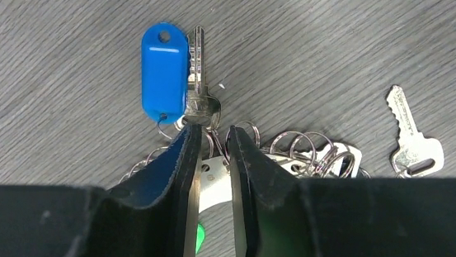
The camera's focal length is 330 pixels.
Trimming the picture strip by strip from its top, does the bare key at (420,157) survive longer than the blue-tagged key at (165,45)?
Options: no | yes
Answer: yes
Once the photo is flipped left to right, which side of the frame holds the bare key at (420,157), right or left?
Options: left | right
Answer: left
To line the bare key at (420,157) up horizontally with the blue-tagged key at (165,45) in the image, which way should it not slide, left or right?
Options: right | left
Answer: right
